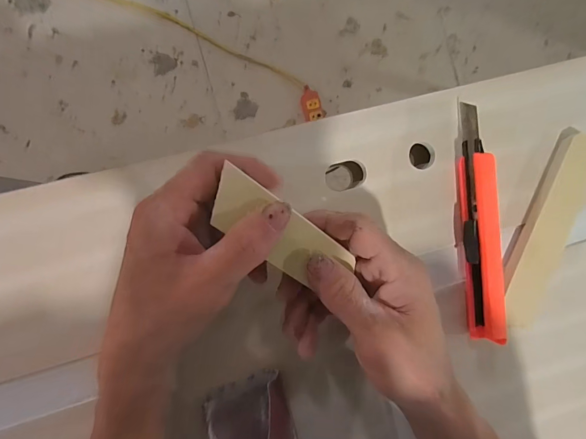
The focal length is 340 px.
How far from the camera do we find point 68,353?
0.243 meters

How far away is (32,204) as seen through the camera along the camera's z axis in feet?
0.746

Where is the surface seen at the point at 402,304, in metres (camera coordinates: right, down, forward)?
(0.061, 0.047, 0.191)

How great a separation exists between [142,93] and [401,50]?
835 millimetres

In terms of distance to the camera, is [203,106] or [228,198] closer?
[228,198]

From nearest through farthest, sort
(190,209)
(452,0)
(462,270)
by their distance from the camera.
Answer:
1. (190,209)
2. (462,270)
3. (452,0)

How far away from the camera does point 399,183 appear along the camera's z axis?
0.267 meters

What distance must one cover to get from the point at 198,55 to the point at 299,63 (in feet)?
1.023

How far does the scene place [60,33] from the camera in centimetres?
99.1

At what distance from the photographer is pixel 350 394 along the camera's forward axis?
10.36 inches

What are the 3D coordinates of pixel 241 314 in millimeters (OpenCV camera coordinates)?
(-37, 68, 245)

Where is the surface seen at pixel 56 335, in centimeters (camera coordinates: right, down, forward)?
(-16.7, 8.2, 24.1)

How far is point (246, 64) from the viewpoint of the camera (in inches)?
41.94

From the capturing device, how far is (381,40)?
1.117 m

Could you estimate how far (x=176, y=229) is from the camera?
172 millimetres

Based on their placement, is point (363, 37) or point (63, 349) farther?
point (363, 37)

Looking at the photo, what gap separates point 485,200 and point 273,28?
1036 millimetres

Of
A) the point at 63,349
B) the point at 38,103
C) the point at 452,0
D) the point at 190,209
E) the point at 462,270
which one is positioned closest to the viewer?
the point at 190,209

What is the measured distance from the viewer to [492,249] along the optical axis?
0.248m

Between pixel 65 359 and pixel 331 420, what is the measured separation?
20.0cm

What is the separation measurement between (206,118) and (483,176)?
0.942 metres

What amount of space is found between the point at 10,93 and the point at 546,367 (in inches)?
51.94

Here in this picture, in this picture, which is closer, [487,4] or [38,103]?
[38,103]
